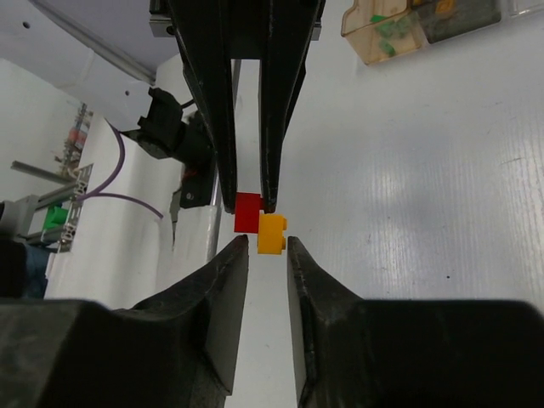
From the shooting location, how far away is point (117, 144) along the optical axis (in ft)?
2.779

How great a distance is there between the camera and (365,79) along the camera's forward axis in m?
0.436

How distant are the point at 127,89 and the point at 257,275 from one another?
30.1cm

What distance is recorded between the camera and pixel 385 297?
33.6 cm

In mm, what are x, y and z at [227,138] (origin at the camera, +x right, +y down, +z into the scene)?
(-19, -23, 121)

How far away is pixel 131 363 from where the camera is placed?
0.045 meters

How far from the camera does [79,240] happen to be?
0.816 m

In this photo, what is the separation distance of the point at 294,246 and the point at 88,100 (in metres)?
0.409

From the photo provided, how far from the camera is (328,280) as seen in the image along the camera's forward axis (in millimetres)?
93

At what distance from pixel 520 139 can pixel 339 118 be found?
205mm

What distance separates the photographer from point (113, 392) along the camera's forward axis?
41mm

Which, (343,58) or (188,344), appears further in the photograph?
(343,58)

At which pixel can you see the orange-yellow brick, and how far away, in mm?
(272, 234), 133 mm

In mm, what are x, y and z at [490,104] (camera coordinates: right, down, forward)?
(212, -98, 332)

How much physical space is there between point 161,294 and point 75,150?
2.413m

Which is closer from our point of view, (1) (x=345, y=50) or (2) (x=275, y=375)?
(2) (x=275, y=375)

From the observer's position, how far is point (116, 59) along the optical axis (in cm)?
75.9

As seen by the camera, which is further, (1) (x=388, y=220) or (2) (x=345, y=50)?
(2) (x=345, y=50)
